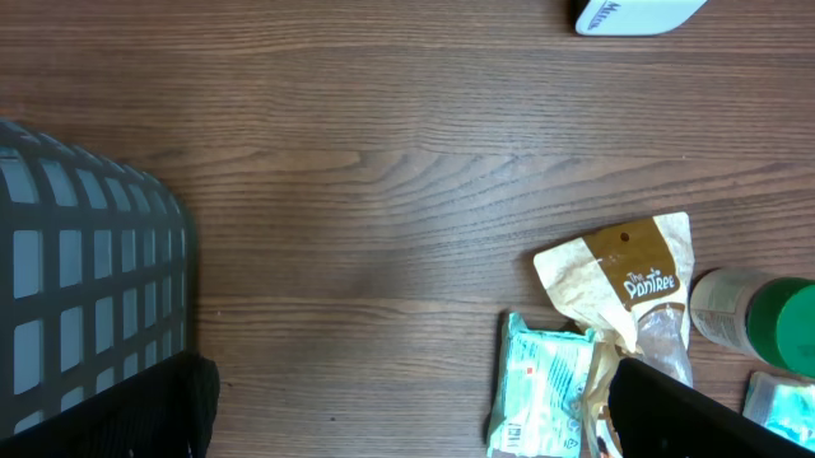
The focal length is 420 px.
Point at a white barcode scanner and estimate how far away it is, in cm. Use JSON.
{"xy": [620, 20], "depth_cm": 32.1}
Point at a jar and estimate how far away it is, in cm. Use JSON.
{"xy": [751, 305], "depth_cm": 29.5}
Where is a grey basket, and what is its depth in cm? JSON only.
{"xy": [97, 229], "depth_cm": 19.7}
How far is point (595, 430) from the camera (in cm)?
30.0
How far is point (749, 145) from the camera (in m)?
0.356
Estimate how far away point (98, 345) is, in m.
0.197
